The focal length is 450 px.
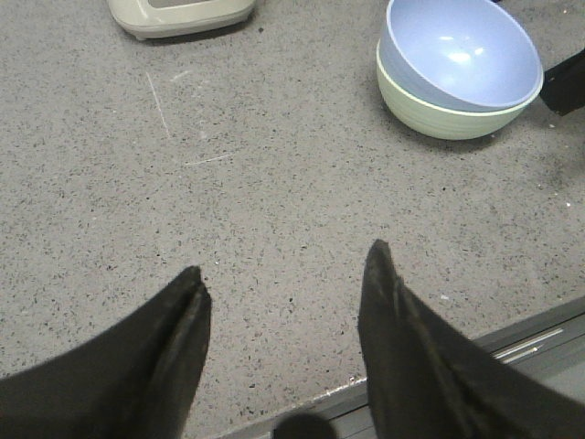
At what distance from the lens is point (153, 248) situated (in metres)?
0.322

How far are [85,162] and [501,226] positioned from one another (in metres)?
0.331

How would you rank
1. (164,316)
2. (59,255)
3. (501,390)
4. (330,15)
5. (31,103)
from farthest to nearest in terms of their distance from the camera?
(330,15) → (31,103) → (59,255) → (164,316) → (501,390)

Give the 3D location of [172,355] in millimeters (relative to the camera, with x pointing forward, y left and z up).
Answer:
(87, 23, -30)

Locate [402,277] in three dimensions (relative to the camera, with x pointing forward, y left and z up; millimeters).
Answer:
(311, -76, -54)

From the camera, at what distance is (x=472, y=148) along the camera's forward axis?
38.3 cm

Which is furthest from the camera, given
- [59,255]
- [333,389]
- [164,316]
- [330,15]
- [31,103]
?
[330,15]

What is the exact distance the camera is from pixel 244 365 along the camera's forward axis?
0.275 meters

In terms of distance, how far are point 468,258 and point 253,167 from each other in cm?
17.8

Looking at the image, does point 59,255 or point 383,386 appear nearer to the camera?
point 383,386

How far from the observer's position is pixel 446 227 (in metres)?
0.336

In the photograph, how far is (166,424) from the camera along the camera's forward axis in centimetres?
8.7

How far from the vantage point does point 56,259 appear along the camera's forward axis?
316 millimetres

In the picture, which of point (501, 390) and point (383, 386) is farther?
point (383, 386)

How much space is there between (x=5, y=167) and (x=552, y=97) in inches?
17.50

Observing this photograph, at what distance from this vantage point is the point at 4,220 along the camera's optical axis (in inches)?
13.17

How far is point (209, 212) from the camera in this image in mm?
342

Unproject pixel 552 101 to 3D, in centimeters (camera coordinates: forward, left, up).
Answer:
(36.6, -21.0, 7.9)

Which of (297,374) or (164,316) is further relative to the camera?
(297,374)

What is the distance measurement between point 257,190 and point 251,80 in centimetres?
13.5

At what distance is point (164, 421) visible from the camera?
8.5 cm

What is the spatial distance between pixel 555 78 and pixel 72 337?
397 mm

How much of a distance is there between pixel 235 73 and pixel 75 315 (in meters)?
0.261
